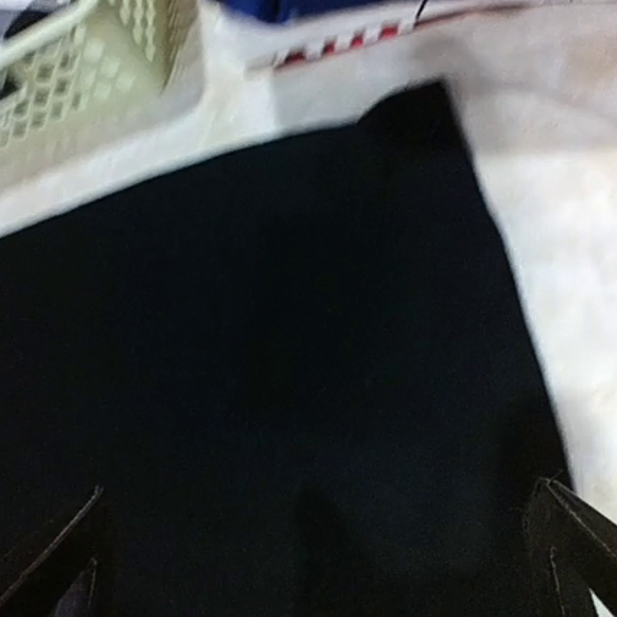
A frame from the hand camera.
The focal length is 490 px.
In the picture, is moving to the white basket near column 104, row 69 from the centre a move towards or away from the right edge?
away from
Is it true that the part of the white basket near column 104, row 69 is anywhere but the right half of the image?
yes
